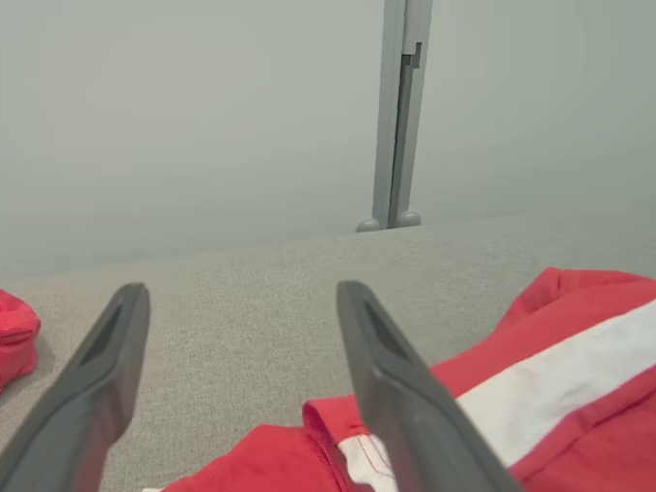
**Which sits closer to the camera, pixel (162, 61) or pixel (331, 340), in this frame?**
Pixel (331, 340).

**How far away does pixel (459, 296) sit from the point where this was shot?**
Around 38.0 cm.

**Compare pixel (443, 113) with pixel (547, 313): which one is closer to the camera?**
Pixel (547, 313).

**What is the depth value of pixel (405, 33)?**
Around 70.5 cm.

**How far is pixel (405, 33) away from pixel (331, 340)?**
Around 53.7 cm.

